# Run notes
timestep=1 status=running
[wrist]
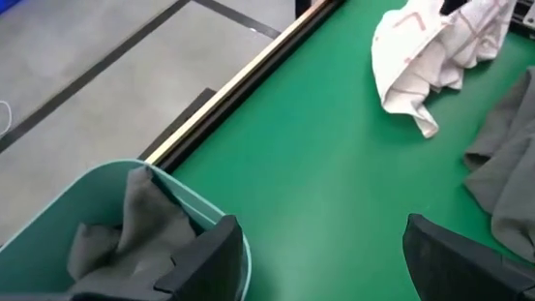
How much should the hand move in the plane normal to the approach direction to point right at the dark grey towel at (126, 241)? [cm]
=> 18.4 centimetres left, then 11.8 centimetres down
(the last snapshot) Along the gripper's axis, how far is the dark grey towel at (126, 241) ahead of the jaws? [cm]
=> 18.4 centimetres
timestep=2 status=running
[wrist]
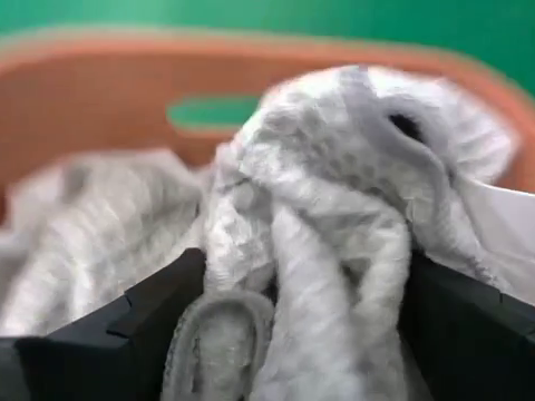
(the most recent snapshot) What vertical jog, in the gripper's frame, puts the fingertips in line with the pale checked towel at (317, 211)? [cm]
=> 2.4 centimetres up
